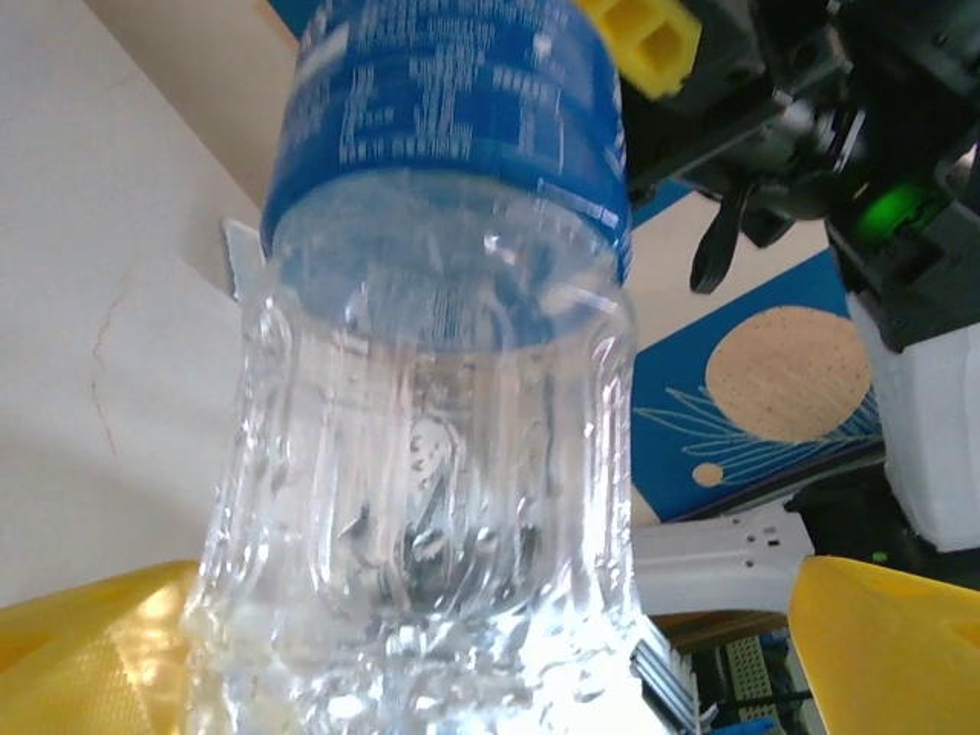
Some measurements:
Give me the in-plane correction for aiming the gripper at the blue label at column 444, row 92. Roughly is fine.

It needs 9 mm to the left and 70 mm up.

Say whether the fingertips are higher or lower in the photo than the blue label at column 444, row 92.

In the photo, the fingertips appear lower than the blue label at column 444, row 92.

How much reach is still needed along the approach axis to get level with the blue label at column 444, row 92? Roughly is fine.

Estimated 29 mm.

